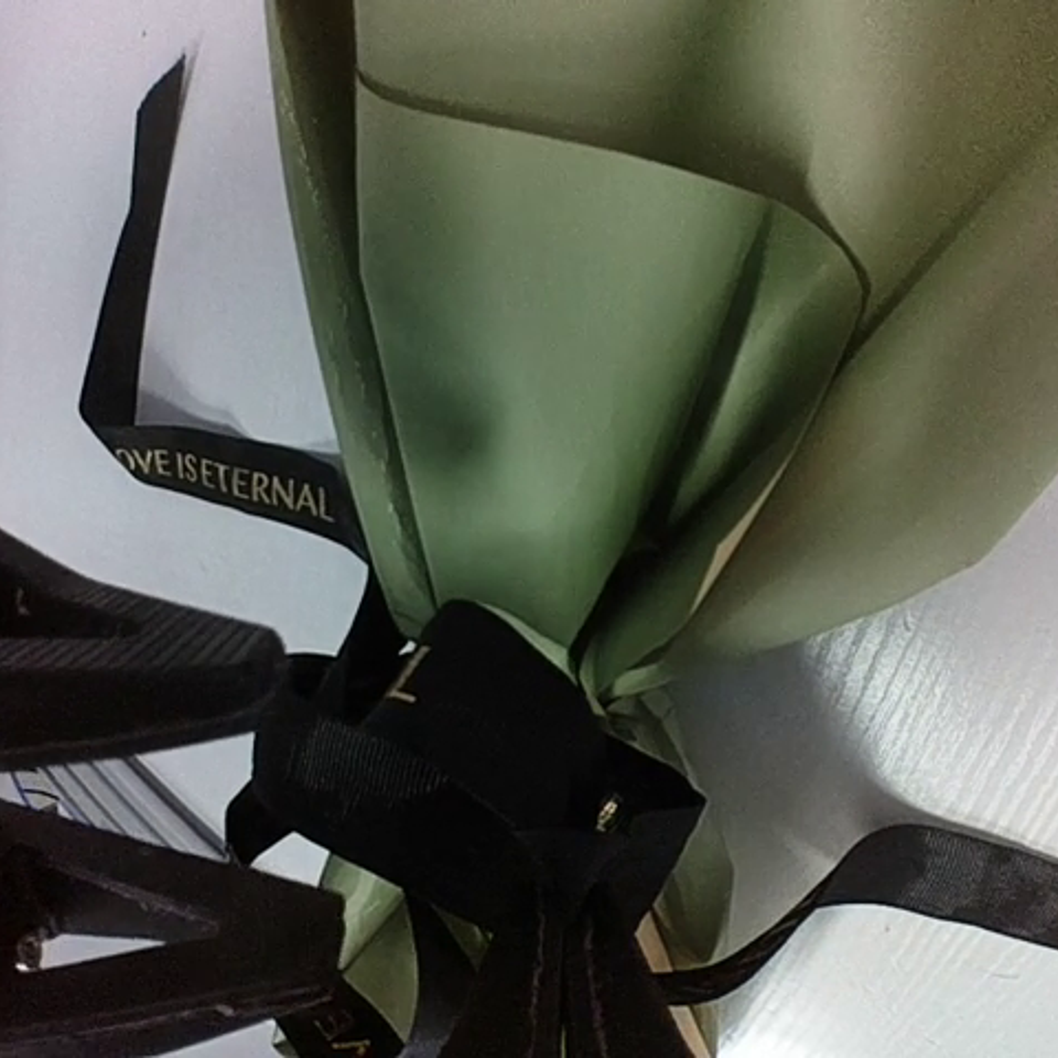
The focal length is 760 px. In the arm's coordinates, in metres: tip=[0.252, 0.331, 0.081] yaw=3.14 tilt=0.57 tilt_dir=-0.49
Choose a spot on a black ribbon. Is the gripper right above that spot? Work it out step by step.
Black ribbon: at (450, 750)
Where the gripper would land: (626, 849)
Gap right in the image ≈ -0.017 m
Gap up in the image ≈ 0.022 m
Image right, in the arm's axes = (cos(yaw), sin(yaw)) = (cos(3.14), sin(3.14)) = (-1.000, 0.002)
Image up, in the arm's axes = (-sin(yaw), cos(yaw)) = (-0.002, -1.000)
Move = gap right × image right + gap up × image up = -0.017 × (-1.000, 0.002) + 0.022 × (-0.002, -1.000) = (0.017, -0.022) m
New position = tip + move = (0.252, 0.331) + (0.017, -0.022) = (0.269, 0.309) m
Length of the move = √(0.017² + (-0.022)²) = 0.028 m
Lined up (within 0.02 m)? 0.028 ≥ 0.02, so no
